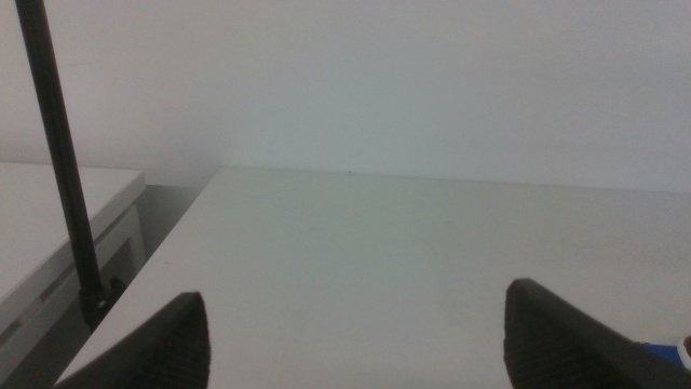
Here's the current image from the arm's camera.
<question>Would the gripper still be short of the black pole at (59, 162) after advancing 70 cm in the direction it points? (Y/N)</question>
<answer>N</answer>
